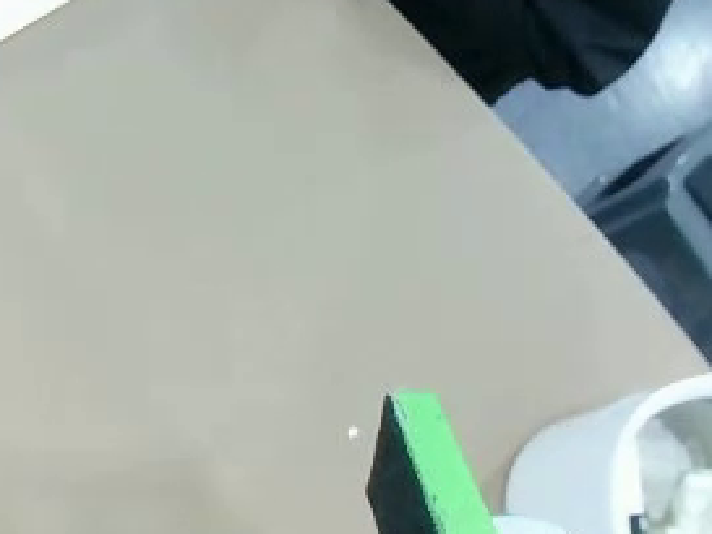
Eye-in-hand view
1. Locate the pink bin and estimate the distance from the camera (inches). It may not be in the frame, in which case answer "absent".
absent
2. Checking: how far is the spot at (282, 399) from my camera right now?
21.4 in.
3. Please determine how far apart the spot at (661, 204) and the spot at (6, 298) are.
37.8 in.
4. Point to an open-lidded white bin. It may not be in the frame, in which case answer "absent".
(556, 493)
